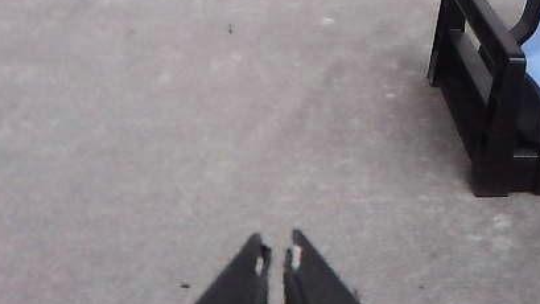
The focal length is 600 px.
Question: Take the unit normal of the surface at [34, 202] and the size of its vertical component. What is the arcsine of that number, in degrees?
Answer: approximately 90 degrees

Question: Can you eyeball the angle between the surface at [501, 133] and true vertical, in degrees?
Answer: approximately 3 degrees

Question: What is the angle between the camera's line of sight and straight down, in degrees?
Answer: approximately 52 degrees

